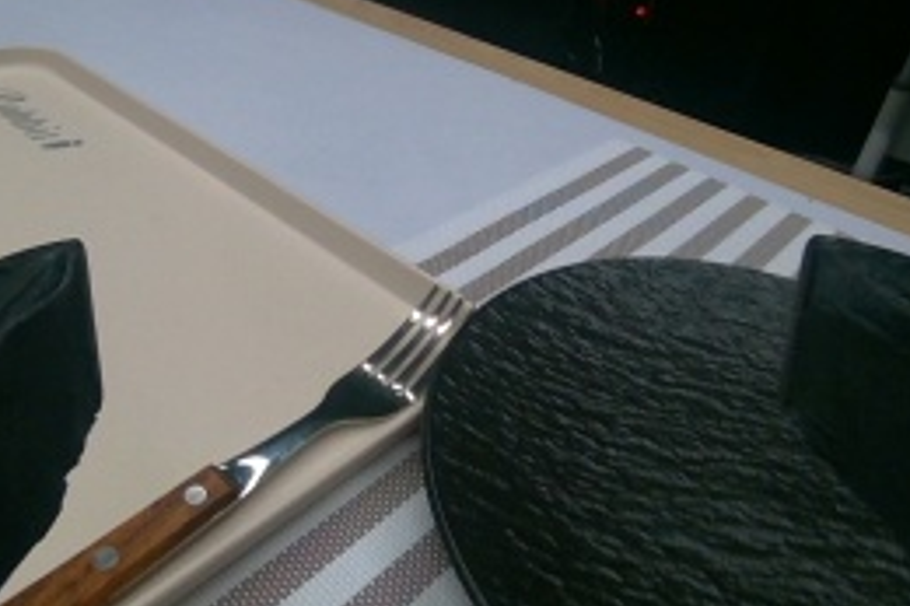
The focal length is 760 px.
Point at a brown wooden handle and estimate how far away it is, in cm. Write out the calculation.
Position in the image: (82, 593)
Edge pixels: (92, 542), (125, 592)
Size in pixels = √((125 - 92)² + (592 - 542)²) = 60 px
Actual size ≈ 1.5 cm
Distance from the camera = focal length × actual size / size in pixels = 760 × 1.5 / 60 = 19.0 cm
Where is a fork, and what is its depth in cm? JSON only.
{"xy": [404, 369], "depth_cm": 26.2}
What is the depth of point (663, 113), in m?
0.510
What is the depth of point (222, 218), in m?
0.340
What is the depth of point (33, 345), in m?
0.073
